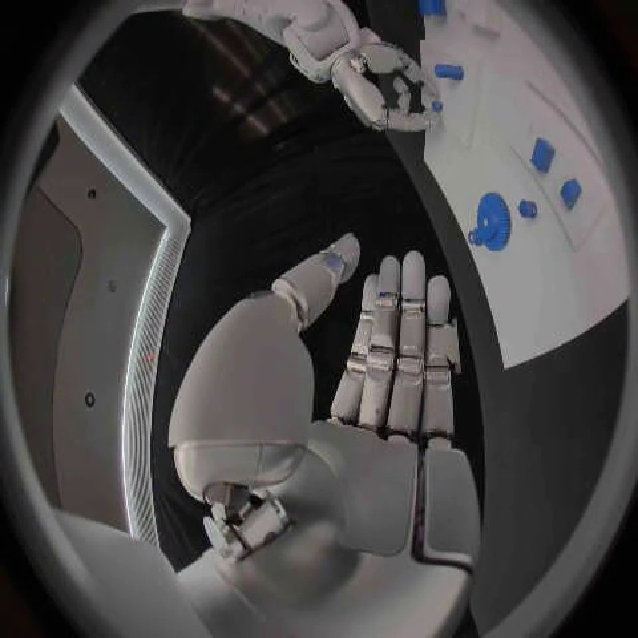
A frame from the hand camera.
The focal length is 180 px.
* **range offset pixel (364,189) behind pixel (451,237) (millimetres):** 406
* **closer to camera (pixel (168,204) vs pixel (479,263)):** pixel (479,263)
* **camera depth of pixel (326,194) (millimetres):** 792
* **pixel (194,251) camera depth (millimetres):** 1226
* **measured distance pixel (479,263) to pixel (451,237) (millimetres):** 109
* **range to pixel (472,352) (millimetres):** 293
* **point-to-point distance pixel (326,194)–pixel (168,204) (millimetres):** 1631
